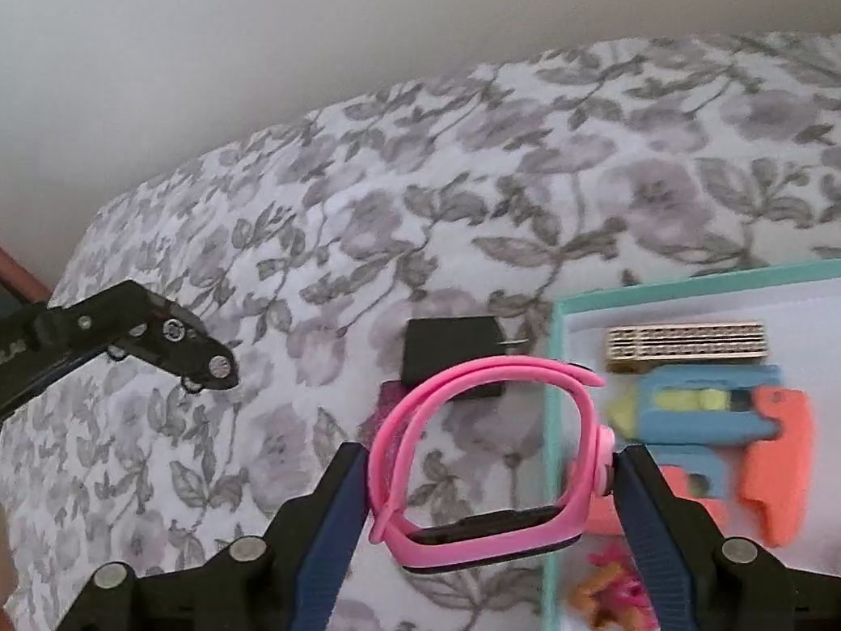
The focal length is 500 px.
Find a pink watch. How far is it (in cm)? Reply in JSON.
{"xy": [503, 534], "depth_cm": 10.7}
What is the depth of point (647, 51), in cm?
37.5
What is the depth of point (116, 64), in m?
0.479
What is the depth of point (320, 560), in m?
0.081
